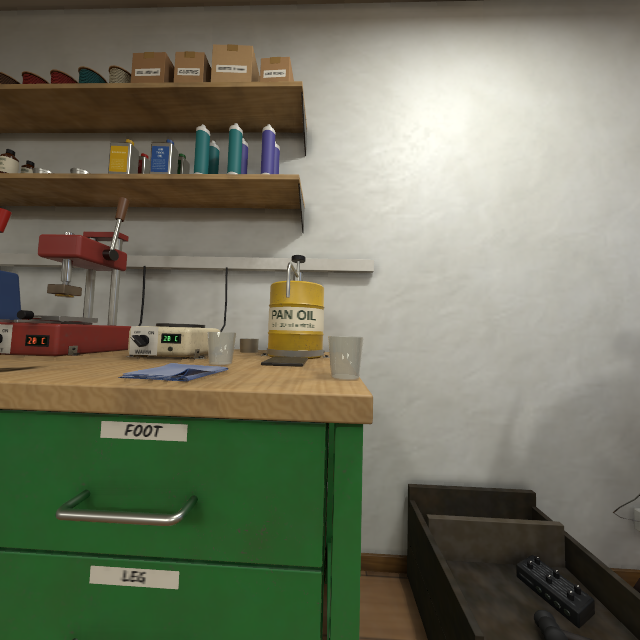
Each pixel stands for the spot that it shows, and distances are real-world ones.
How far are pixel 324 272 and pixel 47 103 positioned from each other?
1301mm

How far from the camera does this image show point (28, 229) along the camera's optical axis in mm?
1072

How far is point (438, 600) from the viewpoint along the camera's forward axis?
66.8 centimetres

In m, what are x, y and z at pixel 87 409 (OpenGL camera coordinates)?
(-0.324, -0.125, -0.328)

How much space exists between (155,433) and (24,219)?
1469 millimetres

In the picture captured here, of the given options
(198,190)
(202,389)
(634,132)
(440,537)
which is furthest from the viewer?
(634,132)

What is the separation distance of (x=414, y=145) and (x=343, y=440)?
4.030 feet

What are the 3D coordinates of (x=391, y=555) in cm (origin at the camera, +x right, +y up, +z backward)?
(28.6, -94.1, -93.9)

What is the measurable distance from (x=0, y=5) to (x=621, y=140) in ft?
9.510

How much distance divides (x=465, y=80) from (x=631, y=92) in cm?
70.2

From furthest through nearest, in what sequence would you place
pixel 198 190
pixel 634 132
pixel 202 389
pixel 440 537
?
pixel 634 132
pixel 198 190
pixel 440 537
pixel 202 389

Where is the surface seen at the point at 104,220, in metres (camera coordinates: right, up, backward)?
(-0.973, 0.449, -1.062)

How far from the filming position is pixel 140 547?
13.26 inches

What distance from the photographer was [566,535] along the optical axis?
0.771m

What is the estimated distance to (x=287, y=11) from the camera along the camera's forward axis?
1086 mm

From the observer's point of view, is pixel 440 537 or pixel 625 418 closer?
pixel 440 537

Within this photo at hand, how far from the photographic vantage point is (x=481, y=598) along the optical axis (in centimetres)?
66.8

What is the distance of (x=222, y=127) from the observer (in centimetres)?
103.5

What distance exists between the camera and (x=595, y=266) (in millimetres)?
977

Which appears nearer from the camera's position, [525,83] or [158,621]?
[158,621]

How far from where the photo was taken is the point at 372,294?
1.003m

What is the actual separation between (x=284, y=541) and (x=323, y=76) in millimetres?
1592

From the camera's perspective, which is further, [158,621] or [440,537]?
[440,537]
